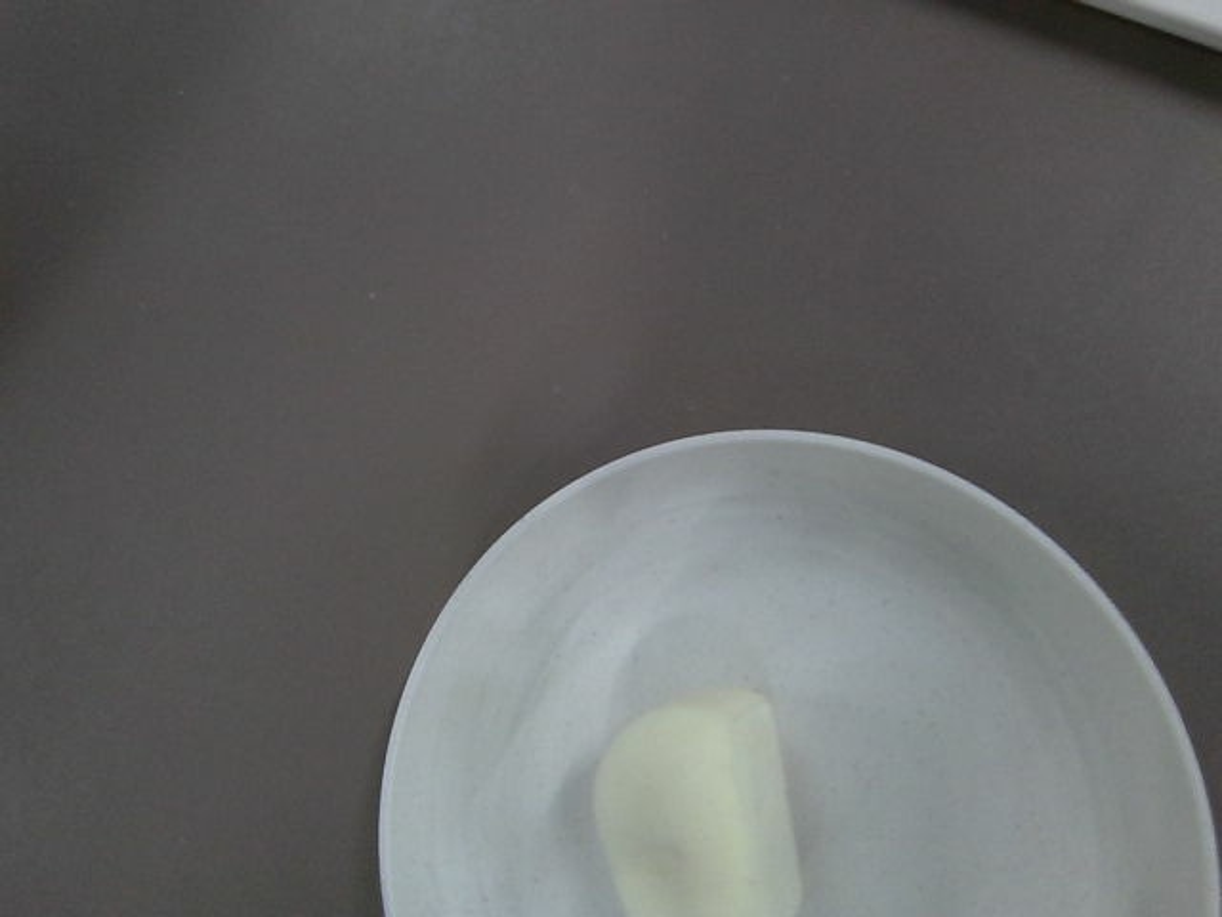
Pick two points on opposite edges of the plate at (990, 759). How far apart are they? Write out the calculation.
Real size ≈ 18.0 cm
Edge pixels: (411, 674), (1156, 674)
Apparent size = 1156 - 411 = 745 px
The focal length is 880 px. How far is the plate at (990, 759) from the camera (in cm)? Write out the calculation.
Distance from the camera = focal length * real size / apparent size = 880 * 18.0 / 745 = 21.3 cm
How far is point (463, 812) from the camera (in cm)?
24.1
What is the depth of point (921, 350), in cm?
25.3
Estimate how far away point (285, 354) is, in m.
0.311
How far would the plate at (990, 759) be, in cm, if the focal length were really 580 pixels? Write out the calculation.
Distance from the camera = focal length * real size / apparent size = 580 * 18.0 / 745 = 14.0 cm
